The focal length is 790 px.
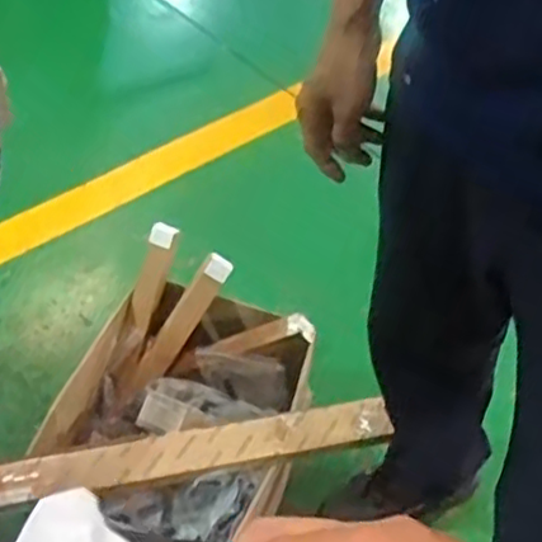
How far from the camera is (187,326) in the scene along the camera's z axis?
131.3 cm

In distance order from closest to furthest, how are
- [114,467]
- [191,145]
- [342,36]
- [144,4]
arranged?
[342,36] < [114,467] < [191,145] < [144,4]

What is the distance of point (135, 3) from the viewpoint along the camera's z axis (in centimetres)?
255.3

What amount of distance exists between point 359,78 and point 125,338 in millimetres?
716

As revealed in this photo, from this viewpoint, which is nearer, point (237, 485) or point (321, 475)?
point (237, 485)

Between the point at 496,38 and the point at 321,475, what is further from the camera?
the point at 321,475

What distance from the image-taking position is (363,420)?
110.7cm

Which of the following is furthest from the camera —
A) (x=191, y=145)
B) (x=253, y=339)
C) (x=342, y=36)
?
(x=191, y=145)

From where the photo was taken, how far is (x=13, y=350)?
1427 millimetres

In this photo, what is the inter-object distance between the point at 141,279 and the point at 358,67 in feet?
2.281

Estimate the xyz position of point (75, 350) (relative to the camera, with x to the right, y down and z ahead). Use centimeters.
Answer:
(-37.2, 15.1, 149.5)

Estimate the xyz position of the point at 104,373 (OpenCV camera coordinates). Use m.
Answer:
(-0.268, 0.165, 1.270)

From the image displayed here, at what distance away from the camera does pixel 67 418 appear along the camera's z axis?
119.5cm

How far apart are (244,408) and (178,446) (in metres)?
0.159

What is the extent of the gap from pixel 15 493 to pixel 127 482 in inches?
5.65

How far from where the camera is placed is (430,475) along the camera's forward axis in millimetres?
1145

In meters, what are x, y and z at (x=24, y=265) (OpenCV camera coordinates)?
(-0.521, -0.011, 1.652)

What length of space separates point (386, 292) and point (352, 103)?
243 millimetres

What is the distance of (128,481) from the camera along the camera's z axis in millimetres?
1061

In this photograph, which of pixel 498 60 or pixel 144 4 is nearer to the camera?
pixel 498 60

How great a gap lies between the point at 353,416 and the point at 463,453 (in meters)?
0.155

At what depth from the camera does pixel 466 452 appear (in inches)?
43.21

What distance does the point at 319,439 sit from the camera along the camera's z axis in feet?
3.650
